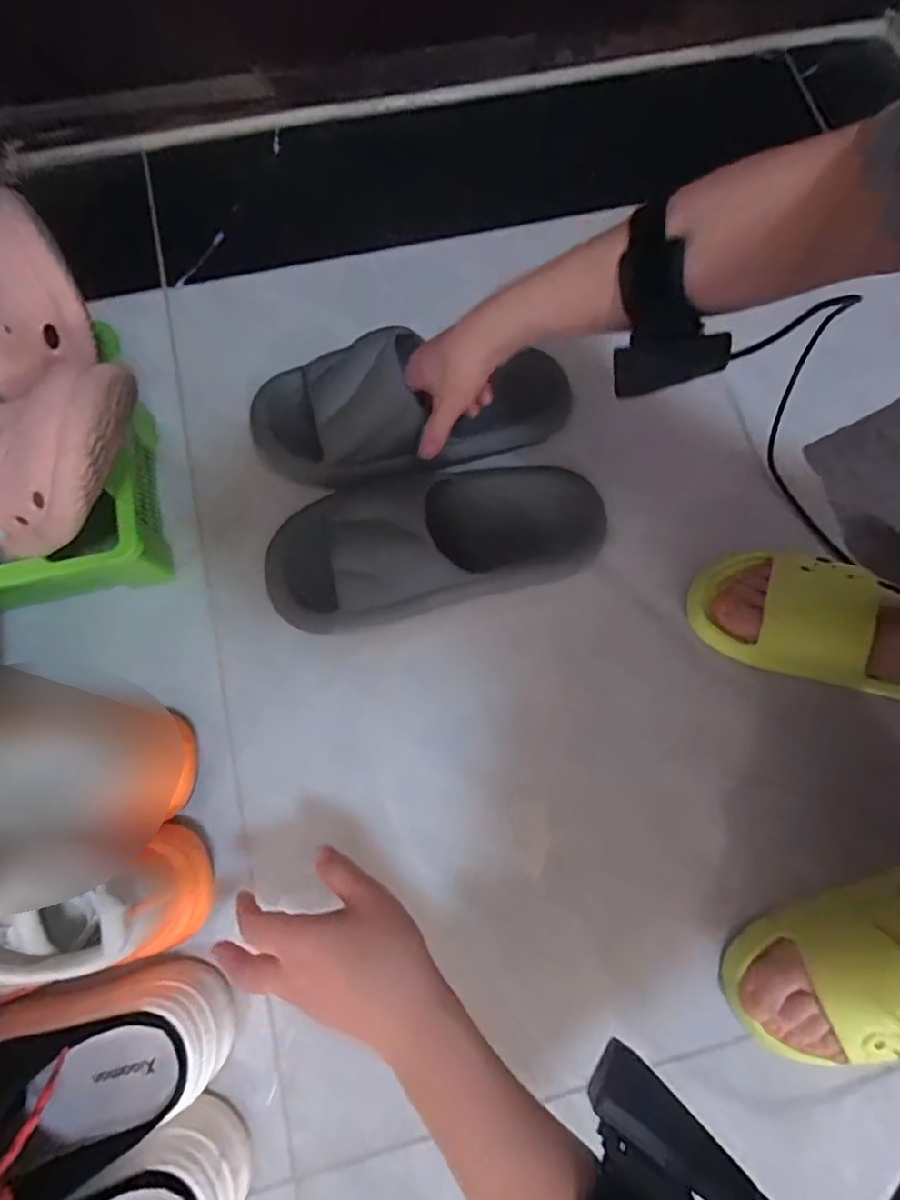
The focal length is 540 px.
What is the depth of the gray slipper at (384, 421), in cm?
49.2
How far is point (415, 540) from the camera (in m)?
0.433
